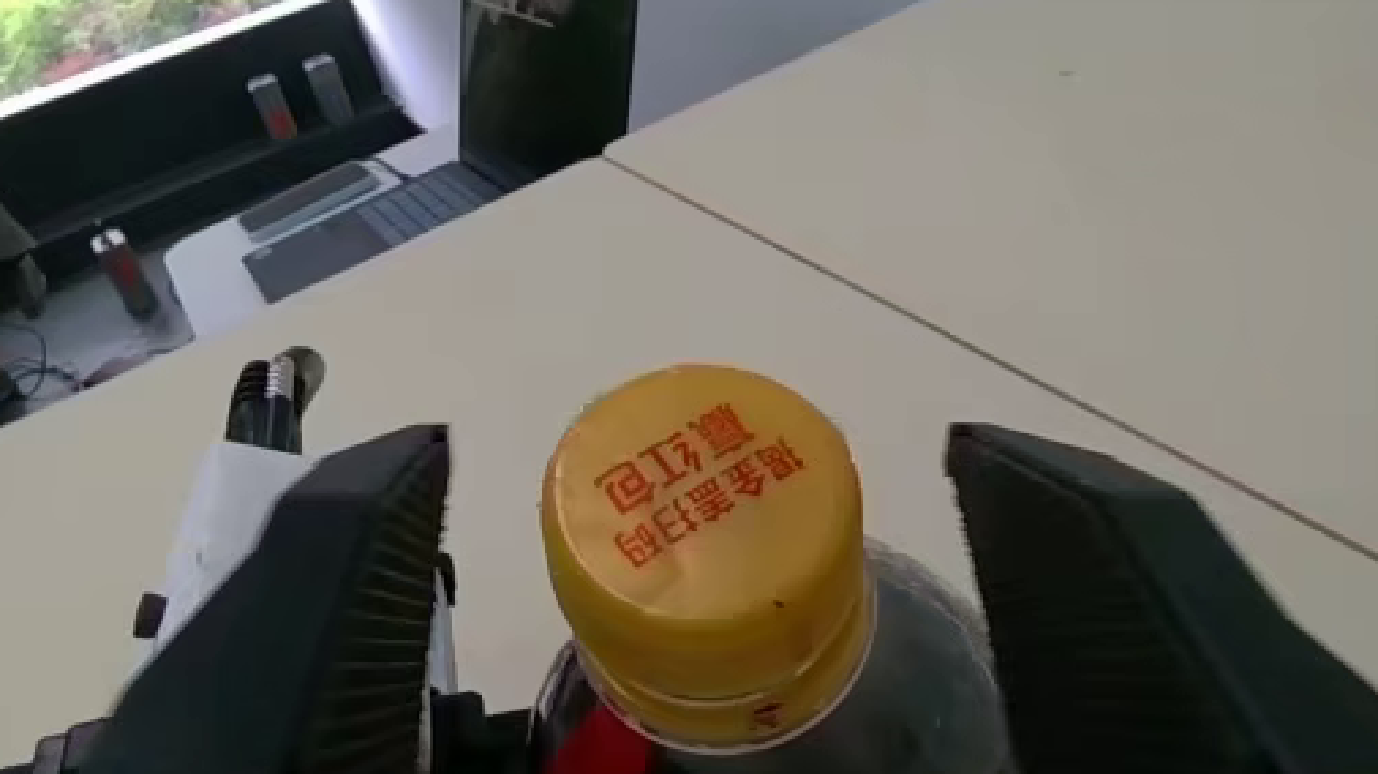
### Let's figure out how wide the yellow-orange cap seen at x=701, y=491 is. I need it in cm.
approx. 2.6 cm

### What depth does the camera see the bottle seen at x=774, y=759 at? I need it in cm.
approx. 10.9 cm

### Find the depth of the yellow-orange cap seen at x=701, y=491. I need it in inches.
approx. 3.6 in

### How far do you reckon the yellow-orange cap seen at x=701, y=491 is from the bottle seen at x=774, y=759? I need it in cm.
approx. 3.6 cm

